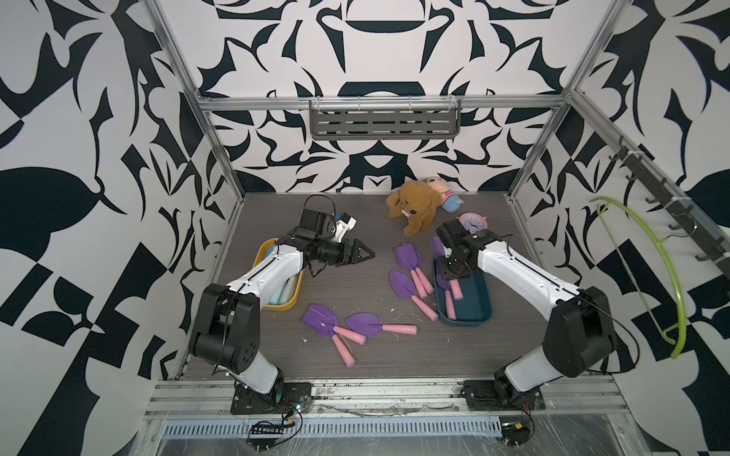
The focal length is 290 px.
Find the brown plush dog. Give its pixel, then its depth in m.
(417, 202), 0.970 m
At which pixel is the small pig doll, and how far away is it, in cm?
(451, 202), 111.9 cm
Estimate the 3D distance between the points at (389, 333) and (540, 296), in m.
0.489
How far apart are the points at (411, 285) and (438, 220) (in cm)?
30.6
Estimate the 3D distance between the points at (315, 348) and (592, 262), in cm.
86.0
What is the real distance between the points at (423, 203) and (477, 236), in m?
0.356
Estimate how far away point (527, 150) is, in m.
1.120
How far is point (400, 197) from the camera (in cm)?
100.7
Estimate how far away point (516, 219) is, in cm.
118.0
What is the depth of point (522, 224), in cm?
120.0
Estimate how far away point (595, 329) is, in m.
0.474
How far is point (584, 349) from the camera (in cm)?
44.5
